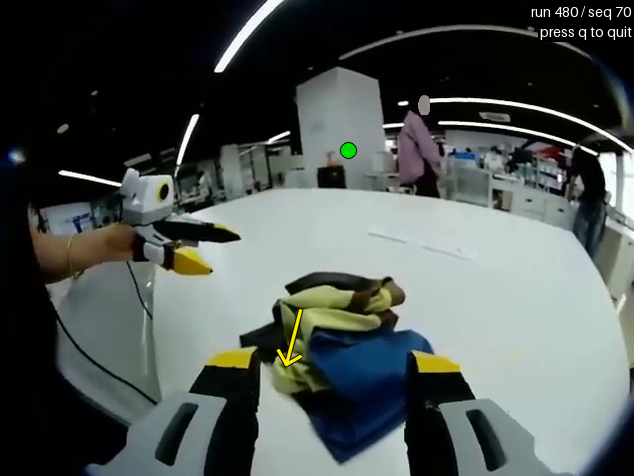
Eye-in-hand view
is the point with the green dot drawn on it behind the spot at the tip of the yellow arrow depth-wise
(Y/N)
Y
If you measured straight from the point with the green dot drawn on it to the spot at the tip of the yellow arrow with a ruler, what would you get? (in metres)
Looks like 2.96 m.
